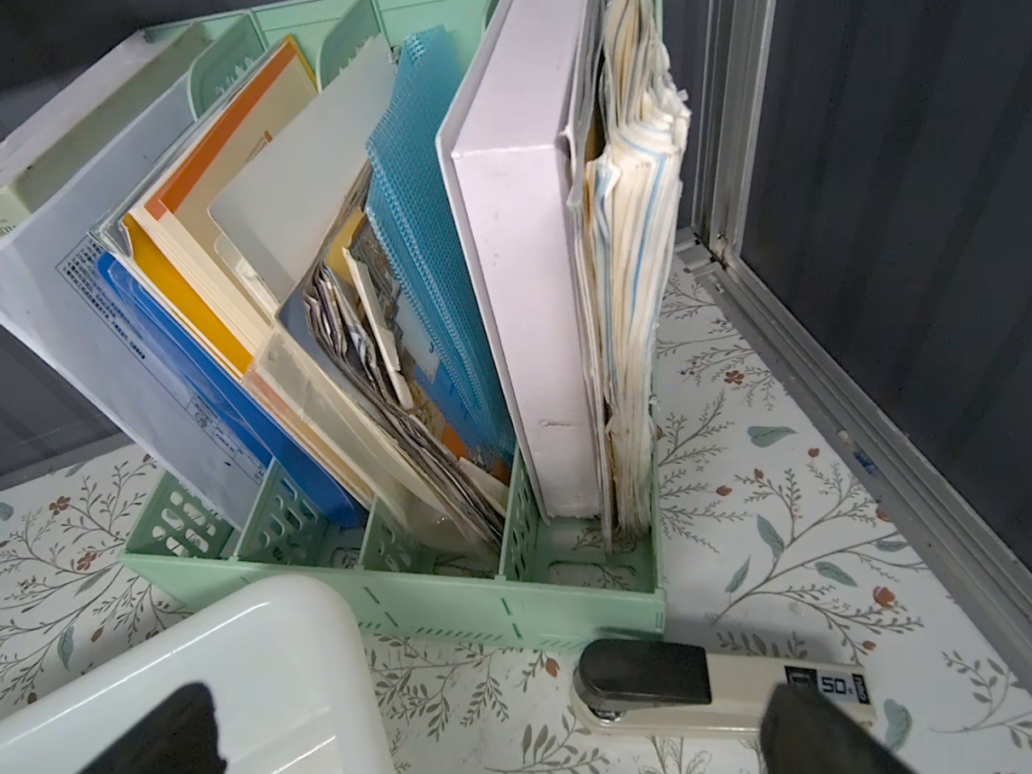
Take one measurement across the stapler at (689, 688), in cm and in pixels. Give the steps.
Actual size ≈ 15.0 cm
Edges: (572, 686), (869, 693)
Size in pixels = √((869 − 572)² + (693 − 686)²) = 297 px
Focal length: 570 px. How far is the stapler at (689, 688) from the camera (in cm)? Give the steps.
Depth = focal length × actual size ÷ size in pixels = 570 × 15.0 ÷ 297 = 28.8 cm
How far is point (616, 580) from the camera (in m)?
0.378
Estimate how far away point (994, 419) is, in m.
0.362
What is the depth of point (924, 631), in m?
0.332
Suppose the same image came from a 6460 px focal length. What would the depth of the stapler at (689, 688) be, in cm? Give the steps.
Depth = focal length × actual size ÷ size in pixels = 6460 × 15.0 ÷ 297 = 326.3 cm
